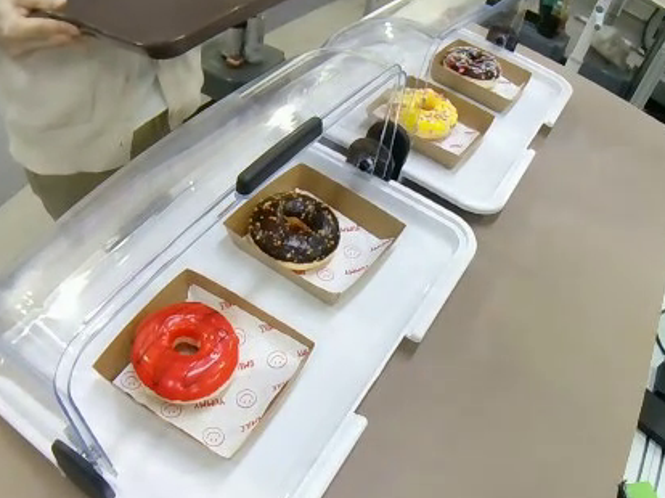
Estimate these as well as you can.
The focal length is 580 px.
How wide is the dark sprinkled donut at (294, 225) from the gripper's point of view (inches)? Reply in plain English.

From the image, the width of the dark sprinkled donut at (294, 225) is estimated at 3.6 in.

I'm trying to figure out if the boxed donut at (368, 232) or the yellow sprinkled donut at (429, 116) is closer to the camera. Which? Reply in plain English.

For the boxed donut at (368, 232) versus the yellow sprinkled donut at (429, 116), closer to the camera is the boxed donut.

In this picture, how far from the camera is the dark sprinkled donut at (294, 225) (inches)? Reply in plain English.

The dark sprinkled donut at (294, 225) sits 22.2 in from the camera.

